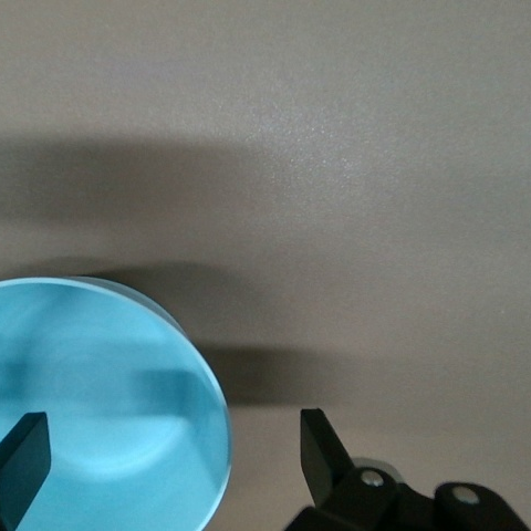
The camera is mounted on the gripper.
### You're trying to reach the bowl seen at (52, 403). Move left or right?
From what I can see, left.

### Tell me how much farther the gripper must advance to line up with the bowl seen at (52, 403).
Something like 25 mm.

